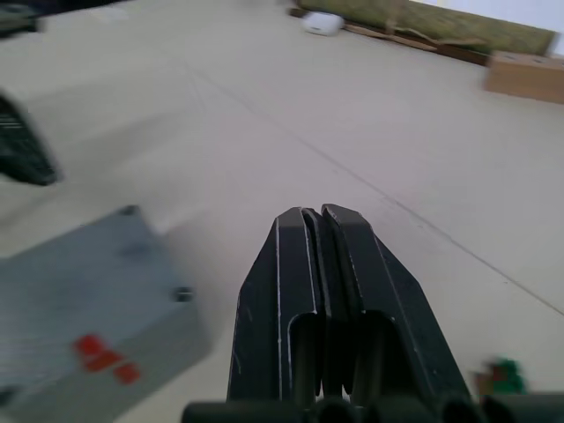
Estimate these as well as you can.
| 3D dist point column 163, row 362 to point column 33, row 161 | 11.0 cm |
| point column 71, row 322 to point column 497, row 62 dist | 46.8 cm |
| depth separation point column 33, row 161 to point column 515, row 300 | 5.5 cm |
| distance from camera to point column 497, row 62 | 38.8 cm |
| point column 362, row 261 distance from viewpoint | 6.7 cm |
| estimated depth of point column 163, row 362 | 15.7 cm |
